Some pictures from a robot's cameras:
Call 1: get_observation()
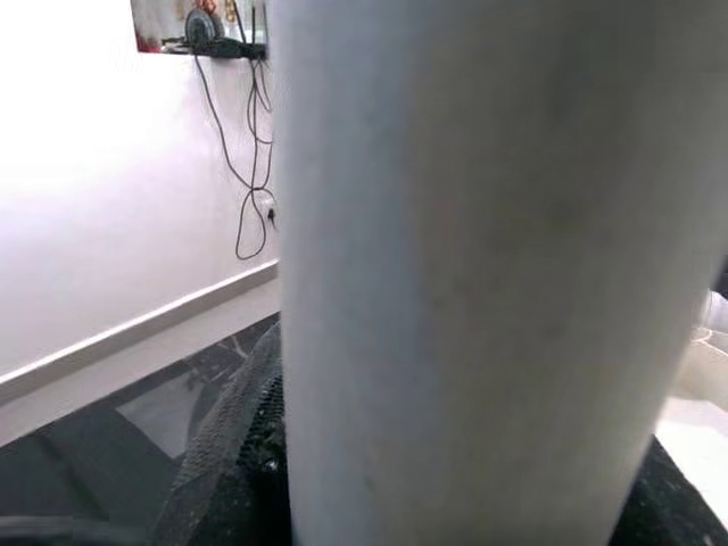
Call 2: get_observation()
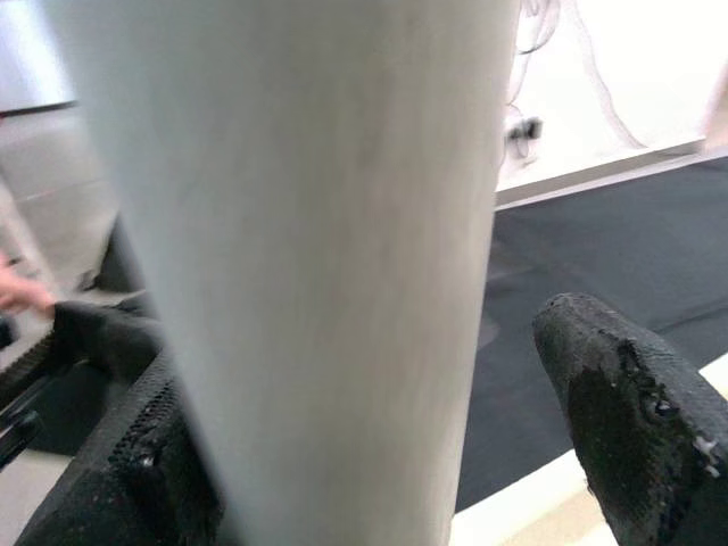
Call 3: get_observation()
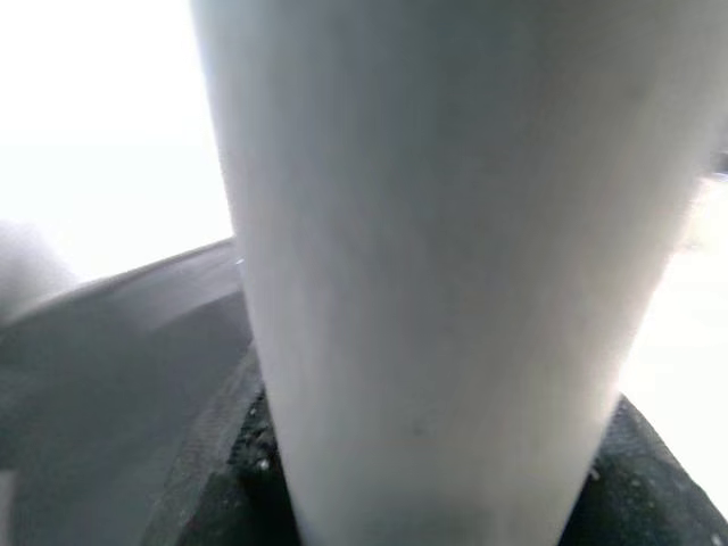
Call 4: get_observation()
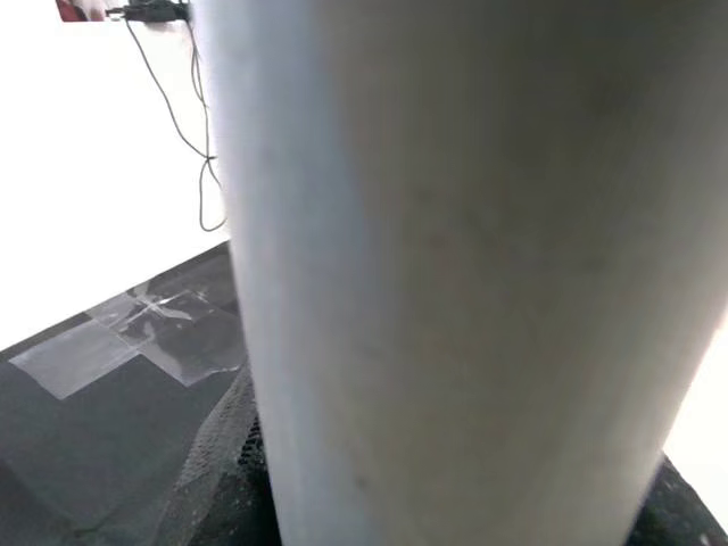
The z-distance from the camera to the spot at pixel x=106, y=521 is nineteen centimetres.
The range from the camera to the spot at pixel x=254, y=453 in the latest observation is seven centimetres.
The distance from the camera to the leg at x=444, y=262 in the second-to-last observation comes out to four centimetres.
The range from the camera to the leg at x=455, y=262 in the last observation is four centimetres.
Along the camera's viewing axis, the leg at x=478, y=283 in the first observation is five centimetres out.
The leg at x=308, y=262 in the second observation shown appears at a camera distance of five centimetres.
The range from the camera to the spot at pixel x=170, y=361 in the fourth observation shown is twenty-seven centimetres.
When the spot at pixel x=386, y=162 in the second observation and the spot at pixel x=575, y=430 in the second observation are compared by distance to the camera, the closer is the spot at pixel x=386, y=162 in the second observation.
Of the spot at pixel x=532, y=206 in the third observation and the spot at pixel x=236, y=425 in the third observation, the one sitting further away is the spot at pixel x=236, y=425 in the third observation.
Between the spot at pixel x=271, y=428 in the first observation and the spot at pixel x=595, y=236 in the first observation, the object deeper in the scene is the spot at pixel x=271, y=428 in the first observation.
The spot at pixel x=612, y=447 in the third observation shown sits six centimetres from the camera.
